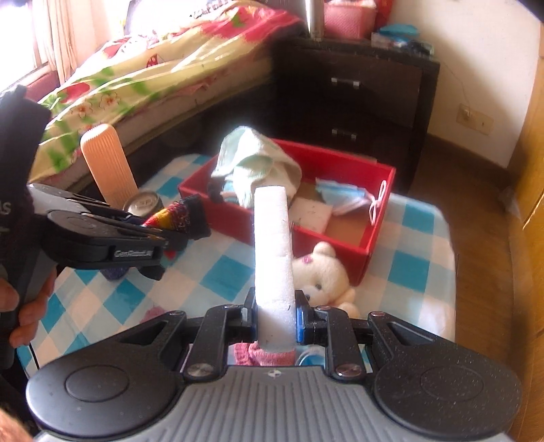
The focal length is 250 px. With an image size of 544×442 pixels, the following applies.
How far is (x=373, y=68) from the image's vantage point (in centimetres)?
56.7

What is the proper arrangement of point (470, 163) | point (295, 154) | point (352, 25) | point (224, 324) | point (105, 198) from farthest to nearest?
point (470, 163) → point (352, 25) → point (295, 154) → point (105, 198) → point (224, 324)

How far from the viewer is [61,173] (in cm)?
34.0

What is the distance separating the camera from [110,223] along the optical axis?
13.6cm

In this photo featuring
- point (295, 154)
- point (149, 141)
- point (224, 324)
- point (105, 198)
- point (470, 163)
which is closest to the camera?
point (224, 324)

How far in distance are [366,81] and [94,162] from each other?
2.328 feet

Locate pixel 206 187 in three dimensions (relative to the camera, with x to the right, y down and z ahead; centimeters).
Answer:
(-10.8, -7.9, 39.1)

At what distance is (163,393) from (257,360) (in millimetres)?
182

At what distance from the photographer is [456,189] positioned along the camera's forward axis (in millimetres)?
819

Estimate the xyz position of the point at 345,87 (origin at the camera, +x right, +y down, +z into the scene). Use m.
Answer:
(0.220, -0.459, 0.658)

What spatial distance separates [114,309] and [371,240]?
0.344m

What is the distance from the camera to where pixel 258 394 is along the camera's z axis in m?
0.050

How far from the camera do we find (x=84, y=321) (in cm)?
27.8

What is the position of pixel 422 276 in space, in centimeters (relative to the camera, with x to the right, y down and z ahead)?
(20.0, 5.3, 29.7)

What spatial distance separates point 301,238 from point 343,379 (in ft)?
0.771

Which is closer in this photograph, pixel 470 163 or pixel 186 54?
pixel 186 54

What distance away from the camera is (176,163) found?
0.523 meters

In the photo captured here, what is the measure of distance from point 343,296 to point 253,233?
14.5 centimetres

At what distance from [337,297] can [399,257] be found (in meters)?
0.134

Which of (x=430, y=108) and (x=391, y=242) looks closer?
(x=391, y=242)

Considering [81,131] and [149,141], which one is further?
[149,141]

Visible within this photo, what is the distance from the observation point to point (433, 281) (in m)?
0.289

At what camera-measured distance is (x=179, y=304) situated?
30.2cm
